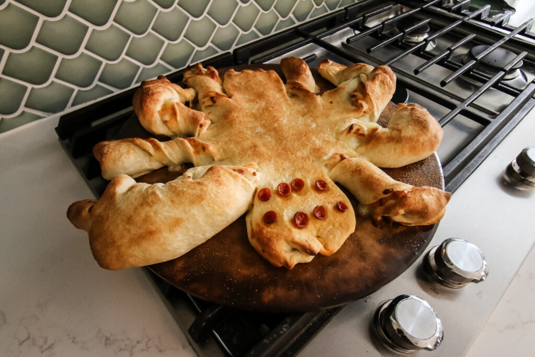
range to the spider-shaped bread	0.381 metres
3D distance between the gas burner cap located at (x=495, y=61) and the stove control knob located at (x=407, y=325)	0.439 metres
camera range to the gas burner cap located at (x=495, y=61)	0.576 metres
